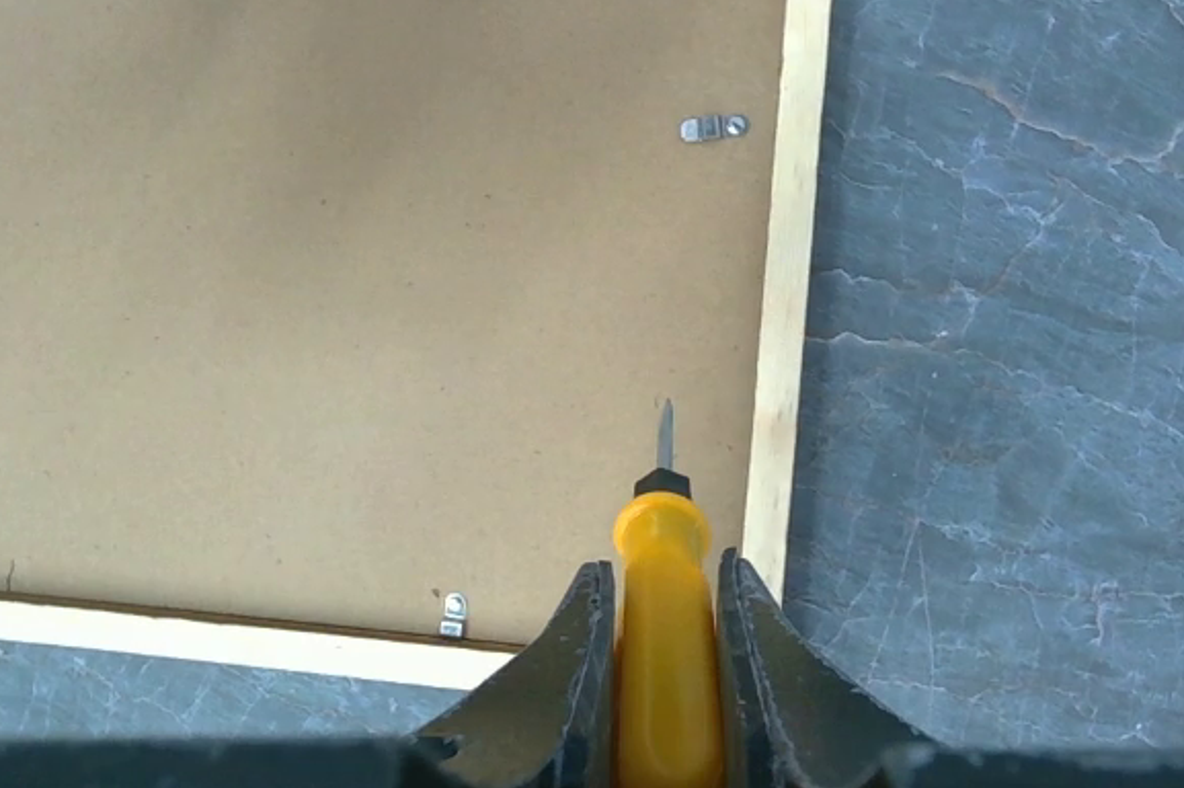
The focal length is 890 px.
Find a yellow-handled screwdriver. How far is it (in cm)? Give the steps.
Position in the image: (665, 641)
Endpoints: (620, 622), (713, 622)
Apparent span = 713 - 620 = 93 px
True span ~ 1.1 cm
Distance from the camera = focal length * true span / apparent span = 890 * 1.1 / 93 = 10.5 cm
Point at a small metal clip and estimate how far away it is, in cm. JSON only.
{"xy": [715, 126], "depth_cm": 30.5}
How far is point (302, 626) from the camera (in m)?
0.329
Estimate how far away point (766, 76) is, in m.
0.303
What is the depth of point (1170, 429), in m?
0.306
